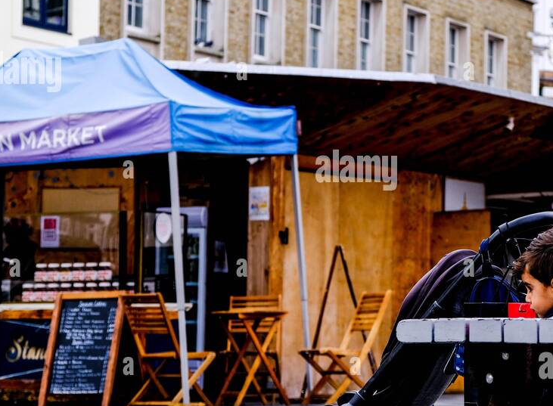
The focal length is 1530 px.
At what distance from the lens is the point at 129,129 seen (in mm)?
13076

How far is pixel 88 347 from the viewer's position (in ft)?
46.2

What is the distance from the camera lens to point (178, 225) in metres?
13.2

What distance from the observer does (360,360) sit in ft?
47.9

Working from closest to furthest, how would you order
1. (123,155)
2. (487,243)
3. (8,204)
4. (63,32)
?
(487,243)
(123,155)
(8,204)
(63,32)

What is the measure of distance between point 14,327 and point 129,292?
1124mm

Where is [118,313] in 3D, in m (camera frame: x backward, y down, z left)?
(-13.98, 1.00, 1.44)

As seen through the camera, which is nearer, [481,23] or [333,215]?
[333,215]

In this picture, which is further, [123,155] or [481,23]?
[481,23]

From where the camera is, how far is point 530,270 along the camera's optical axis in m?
5.01

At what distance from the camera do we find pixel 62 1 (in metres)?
24.9

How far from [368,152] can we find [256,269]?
6.25 feet

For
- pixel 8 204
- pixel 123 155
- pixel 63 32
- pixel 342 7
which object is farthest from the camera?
pixel 342 7

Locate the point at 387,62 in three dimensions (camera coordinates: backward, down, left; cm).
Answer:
(-3268, -302, -238)

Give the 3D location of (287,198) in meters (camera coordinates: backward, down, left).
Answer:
(-15.96, -0.05, -0.12)

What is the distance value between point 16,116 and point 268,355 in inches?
134

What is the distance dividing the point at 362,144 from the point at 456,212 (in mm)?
2071

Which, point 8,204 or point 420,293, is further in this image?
point 8,204

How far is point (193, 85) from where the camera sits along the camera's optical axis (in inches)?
563

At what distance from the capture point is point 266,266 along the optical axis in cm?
1584

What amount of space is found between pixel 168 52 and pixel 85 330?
13657 mm

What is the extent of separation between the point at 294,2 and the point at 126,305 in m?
17.0

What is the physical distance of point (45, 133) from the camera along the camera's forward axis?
1352cm
